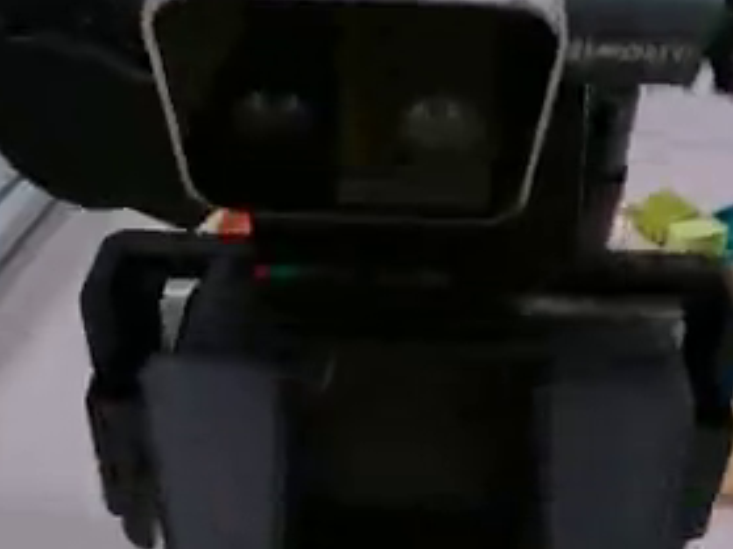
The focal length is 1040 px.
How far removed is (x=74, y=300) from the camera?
0.626 meters

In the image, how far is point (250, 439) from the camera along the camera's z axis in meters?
0.131

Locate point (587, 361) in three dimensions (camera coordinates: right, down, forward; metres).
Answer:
(0.030, 0.012, 0.141)

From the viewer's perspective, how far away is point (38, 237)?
0.670m

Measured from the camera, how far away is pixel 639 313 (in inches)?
5.97

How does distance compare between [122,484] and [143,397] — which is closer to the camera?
[143,397]

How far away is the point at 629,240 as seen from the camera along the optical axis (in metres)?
0.663

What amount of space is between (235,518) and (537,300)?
0.181ft

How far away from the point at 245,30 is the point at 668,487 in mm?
76

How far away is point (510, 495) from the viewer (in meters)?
0.160

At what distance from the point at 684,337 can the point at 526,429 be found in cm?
3.1

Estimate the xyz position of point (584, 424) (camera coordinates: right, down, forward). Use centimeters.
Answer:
(2.8, 1.9, 13.4)

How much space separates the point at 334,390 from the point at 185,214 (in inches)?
3.75

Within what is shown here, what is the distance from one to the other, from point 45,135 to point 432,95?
145 millimetres

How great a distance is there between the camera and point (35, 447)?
0.518 meters

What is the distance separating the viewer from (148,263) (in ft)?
0.525

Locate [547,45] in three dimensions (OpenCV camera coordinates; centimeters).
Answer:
(1.8, -2.3, 10.5)

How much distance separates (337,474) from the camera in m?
0.160

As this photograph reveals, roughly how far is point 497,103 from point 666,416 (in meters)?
0.050
